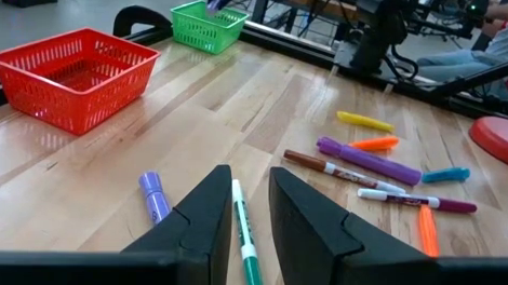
Which side should I shove the yellow marker located at (353, 119) from, left or right, so it slides out of the frame across the closer side edge?
(A) right
(B) left
(B)
If the arm reached for the image centre instead of the yellow marker located at (353, 119), which way would it need to shift to reach the yellow marker located at (353, 119), left or right?
(A) right
(B) left
(A)
If you stood behind the lens, would the purple marker located at (370, 162) be on your right compared to the green marker located at (252, 272)?
(A) no
(B) yes
(B)
After a pan to centre the red basket located at (75, 76) that goes twice as far as needed, on which side of centre does the red basket located at (75, 76) end up, left or right?
(A) left
(B) right
(B)
Pulled directly away from the camera, would the purple marker located at (370, 162) lead the way ahead of the green marker located at (252, 272)?
(A) yes
(B) no
(A)
